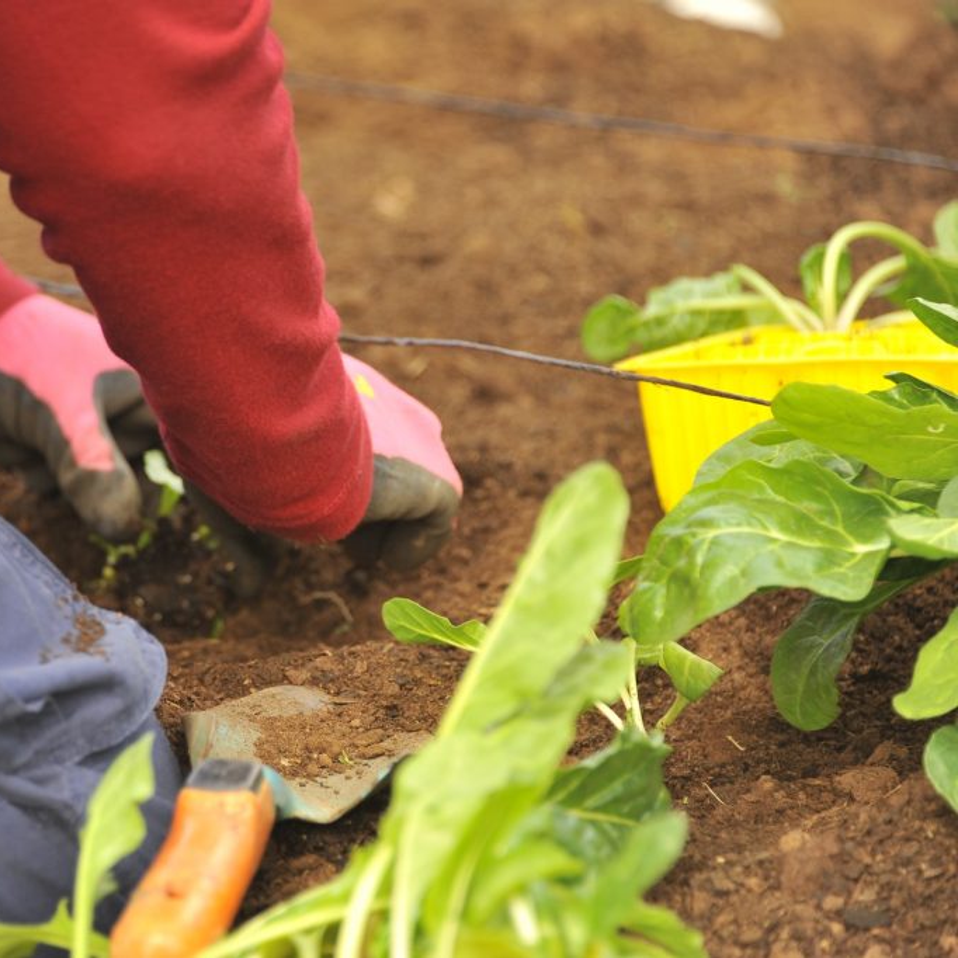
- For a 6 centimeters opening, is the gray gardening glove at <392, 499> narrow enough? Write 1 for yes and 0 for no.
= 0
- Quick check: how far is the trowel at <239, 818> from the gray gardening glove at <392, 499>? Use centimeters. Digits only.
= 31.4
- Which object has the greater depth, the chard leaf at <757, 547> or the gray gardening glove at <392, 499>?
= gray gardening glove
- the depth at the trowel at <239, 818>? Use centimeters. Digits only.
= 110.5
